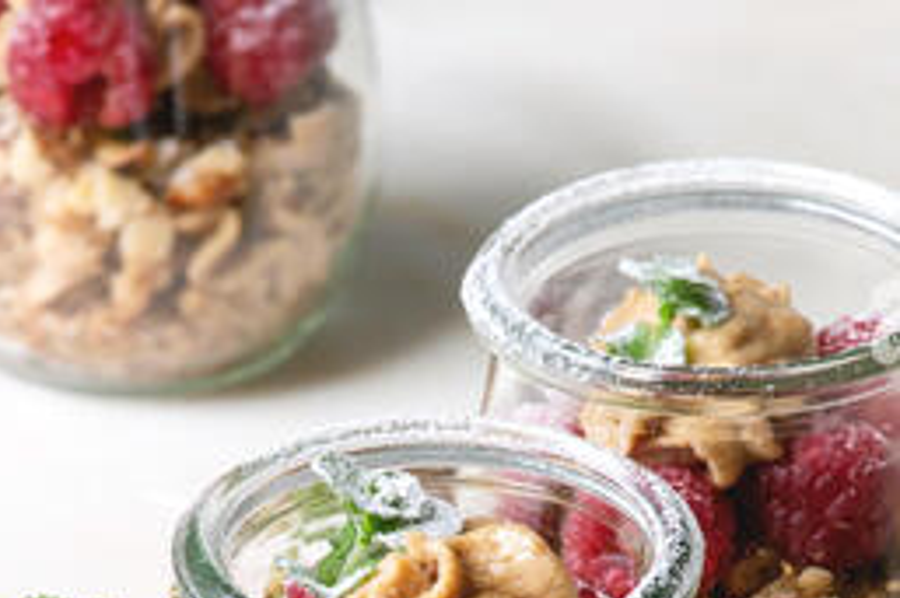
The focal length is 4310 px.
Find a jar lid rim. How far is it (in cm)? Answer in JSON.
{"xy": [442, 445], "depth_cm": 58.4}
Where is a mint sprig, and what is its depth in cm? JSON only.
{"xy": [365, 526], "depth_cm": 56.7}
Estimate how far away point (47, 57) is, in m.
0.751
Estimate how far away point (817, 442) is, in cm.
59.6
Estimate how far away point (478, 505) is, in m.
0.587
